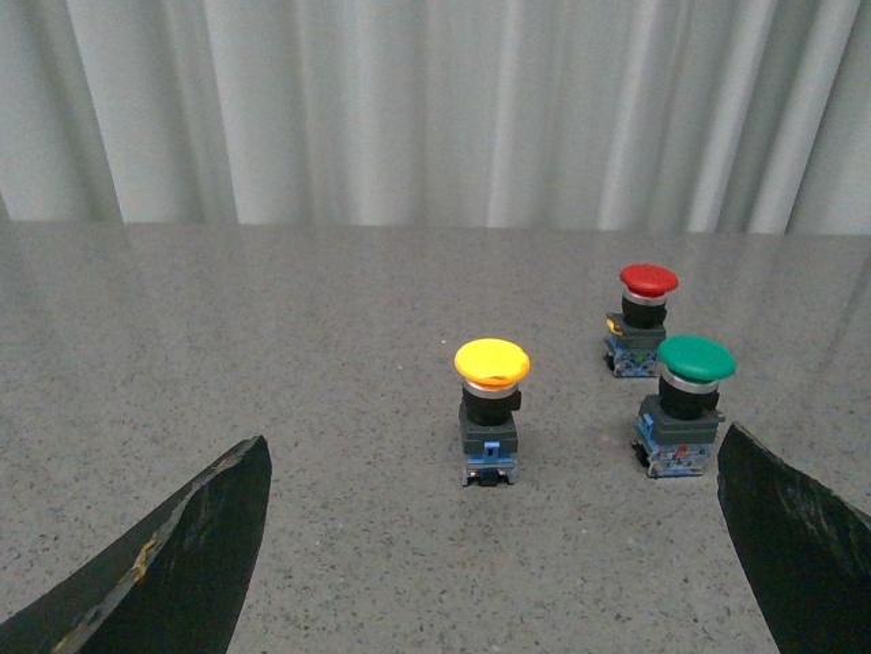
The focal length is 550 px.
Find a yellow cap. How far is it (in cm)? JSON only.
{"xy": [487, 361], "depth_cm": 27.3}
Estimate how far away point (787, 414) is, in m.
0.35
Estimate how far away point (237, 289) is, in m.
0.52
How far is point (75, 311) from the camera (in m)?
0.47
